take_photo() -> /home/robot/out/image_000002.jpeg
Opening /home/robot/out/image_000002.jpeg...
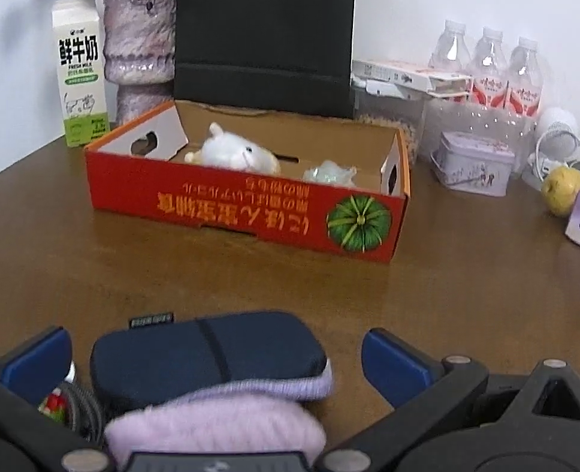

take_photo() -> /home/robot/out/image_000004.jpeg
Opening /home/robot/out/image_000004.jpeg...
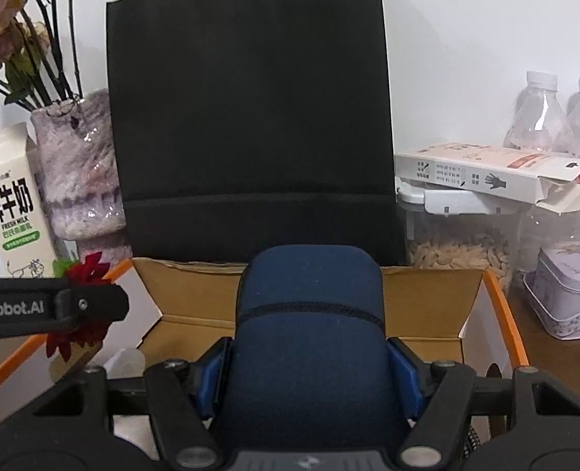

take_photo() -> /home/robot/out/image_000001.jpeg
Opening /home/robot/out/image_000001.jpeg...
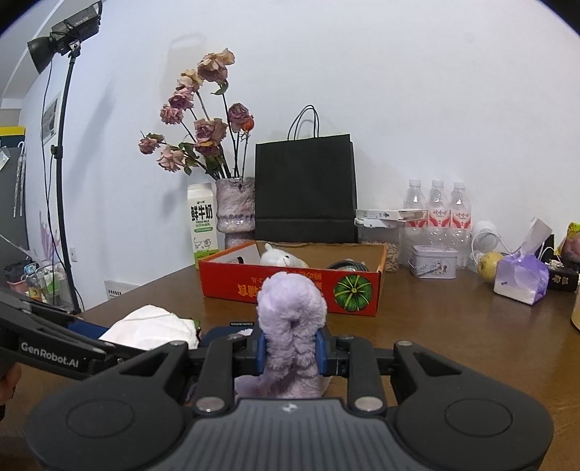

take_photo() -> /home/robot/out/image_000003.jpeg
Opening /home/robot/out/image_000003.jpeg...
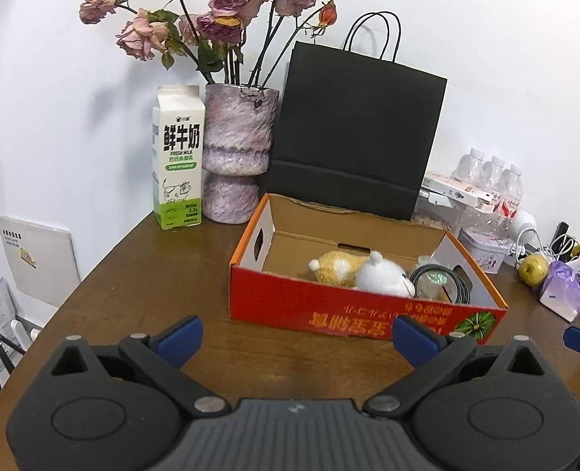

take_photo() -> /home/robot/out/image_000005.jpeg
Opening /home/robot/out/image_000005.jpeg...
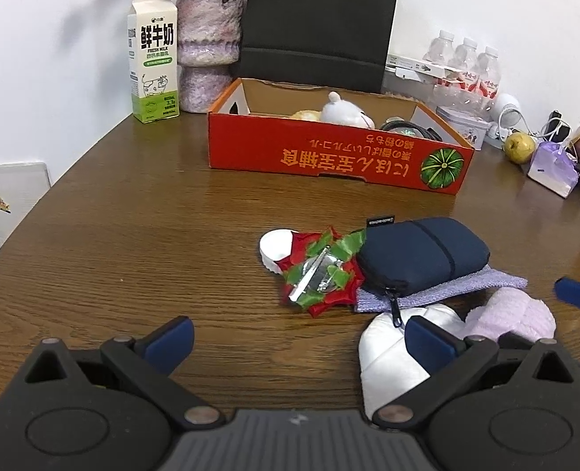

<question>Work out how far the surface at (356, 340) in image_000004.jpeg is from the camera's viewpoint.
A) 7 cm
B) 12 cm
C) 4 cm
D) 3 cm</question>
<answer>B) 12 cm</answer>
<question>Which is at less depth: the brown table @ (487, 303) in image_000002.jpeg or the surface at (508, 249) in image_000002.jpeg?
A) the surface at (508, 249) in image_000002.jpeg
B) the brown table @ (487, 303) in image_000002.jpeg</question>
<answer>B) the brown table @ (487, 303) in image_000002.jpeg</answer>
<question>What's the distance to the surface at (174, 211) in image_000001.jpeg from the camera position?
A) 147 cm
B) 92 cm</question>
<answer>B) 92 cm</answer>
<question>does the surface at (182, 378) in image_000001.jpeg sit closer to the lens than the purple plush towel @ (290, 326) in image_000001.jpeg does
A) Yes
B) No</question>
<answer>A) Yes</answer>
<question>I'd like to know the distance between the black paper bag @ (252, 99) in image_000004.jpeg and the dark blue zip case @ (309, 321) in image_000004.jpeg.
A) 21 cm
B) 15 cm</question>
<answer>A) 21 cm</answer>
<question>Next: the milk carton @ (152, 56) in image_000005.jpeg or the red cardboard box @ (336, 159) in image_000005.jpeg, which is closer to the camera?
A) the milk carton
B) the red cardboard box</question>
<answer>B) the red cardboard box</answer>
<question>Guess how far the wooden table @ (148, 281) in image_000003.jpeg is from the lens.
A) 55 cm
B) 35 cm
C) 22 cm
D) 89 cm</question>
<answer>B) 35 cm</answer>
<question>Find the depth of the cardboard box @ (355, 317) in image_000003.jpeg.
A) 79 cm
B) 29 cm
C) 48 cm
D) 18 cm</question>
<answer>B) 29 cm</answer>
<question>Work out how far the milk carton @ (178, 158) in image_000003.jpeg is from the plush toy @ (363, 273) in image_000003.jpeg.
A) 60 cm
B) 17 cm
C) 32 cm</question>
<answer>C) 32 cm</answer>
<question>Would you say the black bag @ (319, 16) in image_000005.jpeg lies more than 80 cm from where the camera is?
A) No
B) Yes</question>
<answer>A) No</answer>
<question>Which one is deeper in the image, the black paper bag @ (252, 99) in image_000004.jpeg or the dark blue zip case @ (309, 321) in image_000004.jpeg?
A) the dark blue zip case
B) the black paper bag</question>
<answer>B) the black paper bag</answer>
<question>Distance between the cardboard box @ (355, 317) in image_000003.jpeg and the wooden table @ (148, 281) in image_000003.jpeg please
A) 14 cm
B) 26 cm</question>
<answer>B) 26 cm</answer>
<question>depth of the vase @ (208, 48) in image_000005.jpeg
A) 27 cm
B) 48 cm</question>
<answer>B) 48 cm</answer>
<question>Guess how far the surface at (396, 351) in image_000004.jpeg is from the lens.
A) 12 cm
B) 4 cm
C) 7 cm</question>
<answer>A) 12 cm</answer>
